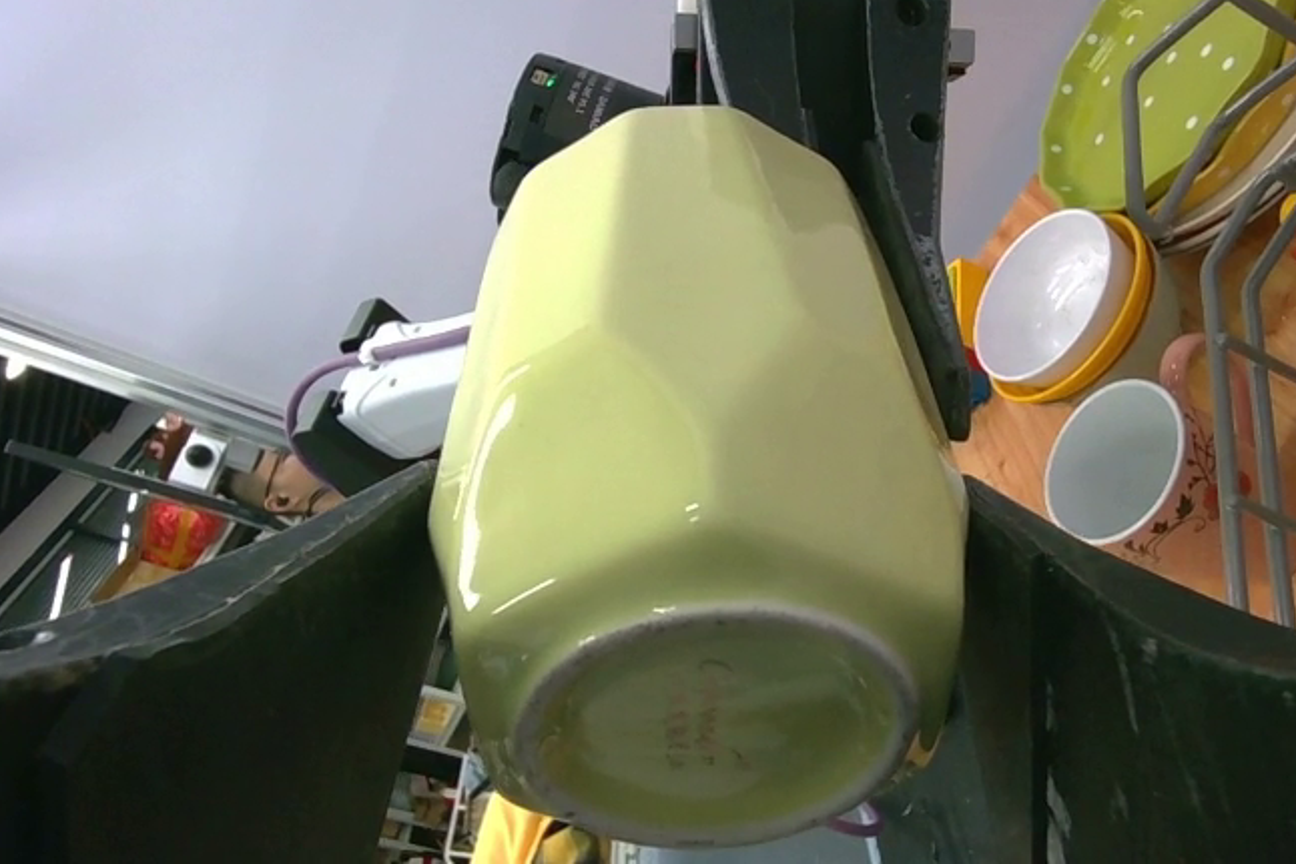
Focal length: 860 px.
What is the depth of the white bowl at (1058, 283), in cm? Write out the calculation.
Actual size ≈ 10.7 cm
Edges: (990, 371), (1109, 228)
Size in pixels = √((1109 - 990)² + (371 - 228)²) = 186 px
Depth = focal length × actual size / size in pixels = 860 × 10.7 / 186 = 49.5 cm
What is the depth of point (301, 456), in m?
0.469
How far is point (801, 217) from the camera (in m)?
0.138
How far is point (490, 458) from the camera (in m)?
0.102
